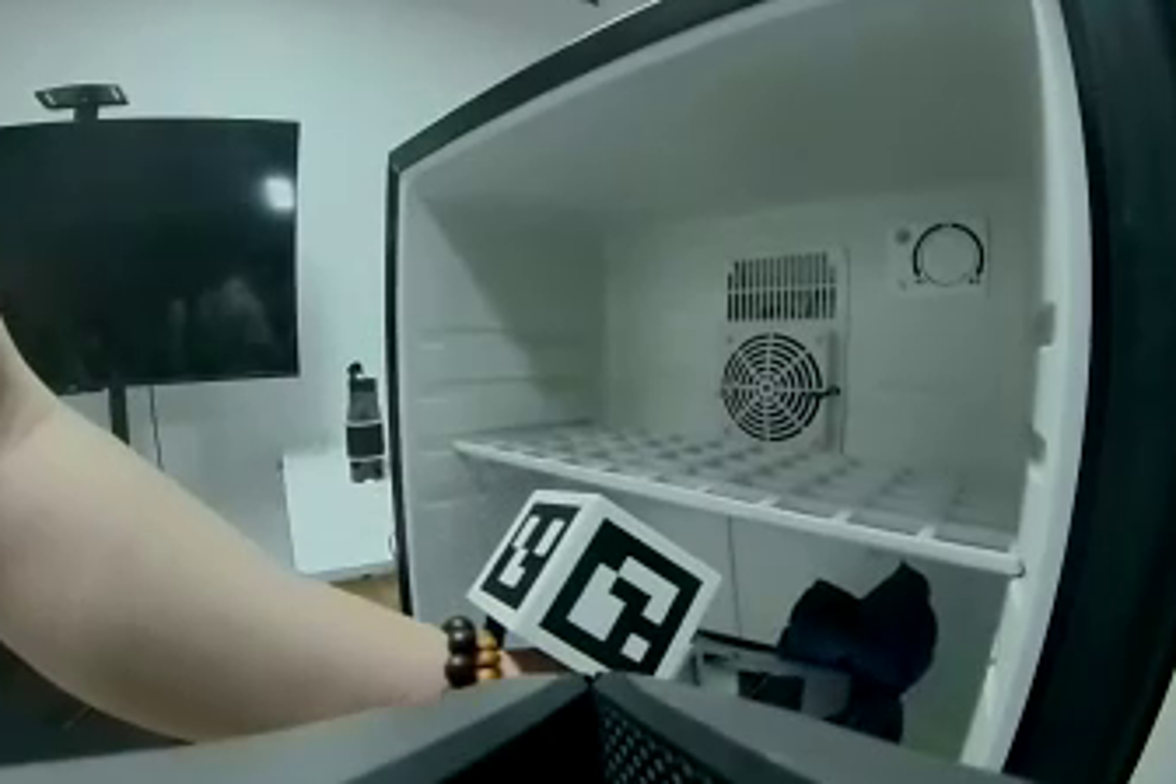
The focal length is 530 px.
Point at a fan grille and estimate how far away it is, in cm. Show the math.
Location: (775, 379)
Opposite edges: (724, 403), (824, 370)
Span in the image = √((824 - 724)² + (403 - 370)²) = 105 px
True span ≈ 8.0 cm
Distance from the camera = focal length · true span / span in the image = 530 · 8.0 / 105 = 40.4 cm
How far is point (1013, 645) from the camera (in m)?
0.131
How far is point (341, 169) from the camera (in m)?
1.643
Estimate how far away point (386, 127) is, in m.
1.711
